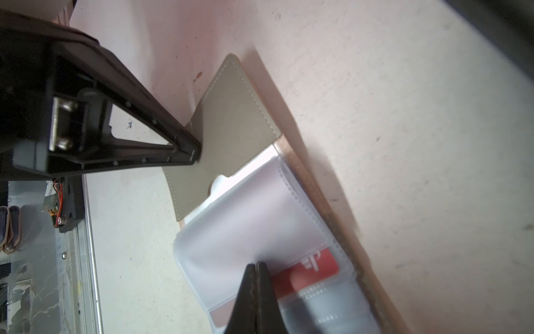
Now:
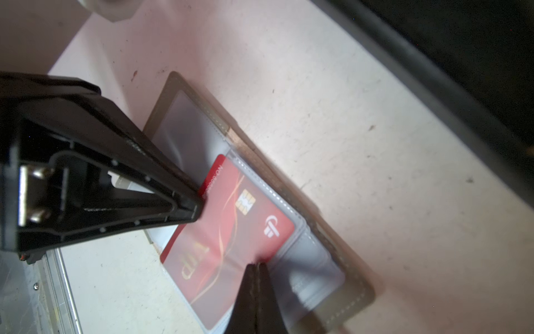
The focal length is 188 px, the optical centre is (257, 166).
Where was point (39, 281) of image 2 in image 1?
[68, 252]
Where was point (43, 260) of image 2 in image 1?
[74, 231]
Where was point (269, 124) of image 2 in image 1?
[363, 176]
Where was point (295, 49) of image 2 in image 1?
[422, 95]
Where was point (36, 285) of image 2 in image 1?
[64, 254]
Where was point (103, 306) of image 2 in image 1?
[125, 298]
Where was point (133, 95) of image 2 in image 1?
[193, 97]
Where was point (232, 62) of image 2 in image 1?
[325, 91]
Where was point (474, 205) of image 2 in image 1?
out of view
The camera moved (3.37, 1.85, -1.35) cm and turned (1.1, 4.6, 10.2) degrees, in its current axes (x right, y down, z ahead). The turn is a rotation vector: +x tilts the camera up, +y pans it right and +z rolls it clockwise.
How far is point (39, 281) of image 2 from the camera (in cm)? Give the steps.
Match in image 1: (68, 252)
Lens distortion: small, but non-square pixels can throw off triangulation
Depth ≈ 26.4 cm
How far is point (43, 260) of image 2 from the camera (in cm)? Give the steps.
Match in image 1: (74, 231)
Lens distortion: small, but non-square pixels can throw off triangulation
Depth ≈ 25.9 cm
